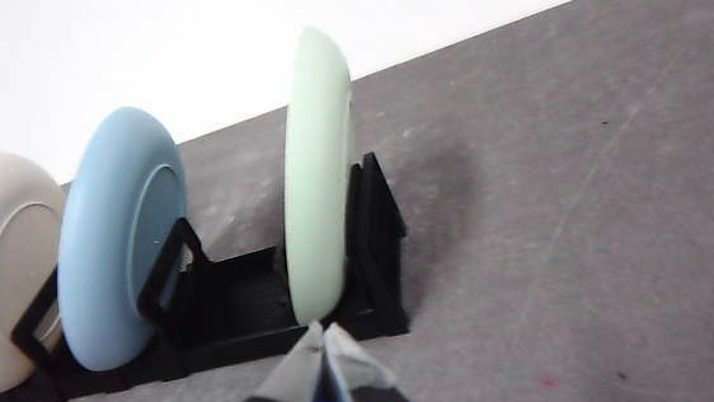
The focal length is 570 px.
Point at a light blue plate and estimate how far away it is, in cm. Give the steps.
Position in the image: (127, 190)
Edges: (82, 365), (150, 116)
Apparent size = √((150 - 82)² + (365 - 116)²) = 258 px
True size ≈ 18.1 cm
Depth = focal length · true size / apparent size = 570 · 18.1 / 258 = 40.0 cm
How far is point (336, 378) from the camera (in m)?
0.103
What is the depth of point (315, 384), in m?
0.104
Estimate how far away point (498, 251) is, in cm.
41.3
